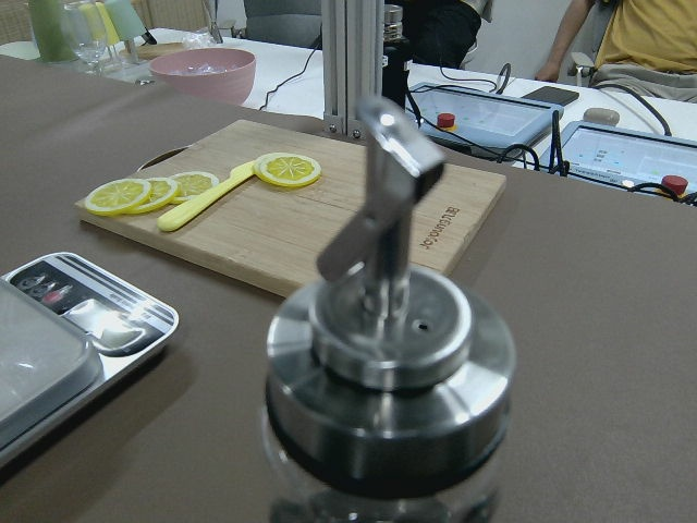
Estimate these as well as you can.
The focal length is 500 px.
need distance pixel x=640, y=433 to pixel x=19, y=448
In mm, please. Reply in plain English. As the crow flies, pixel x=640, y=433 to pixel x=19, y=448 is 322 mm.
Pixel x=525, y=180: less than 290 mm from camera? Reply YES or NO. NO
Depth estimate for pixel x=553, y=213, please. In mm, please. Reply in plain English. The estimated depth of pixel x=553, y=213 from the camera is 461 mm.
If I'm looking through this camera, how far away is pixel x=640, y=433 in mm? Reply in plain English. The image puts pixel x=640, y=433 at a depth of 273 mm.
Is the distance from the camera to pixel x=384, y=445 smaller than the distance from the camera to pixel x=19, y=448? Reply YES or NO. YES
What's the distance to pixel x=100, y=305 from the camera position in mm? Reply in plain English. The camera is separated from pixel x=100, y=305 by 330 mm.
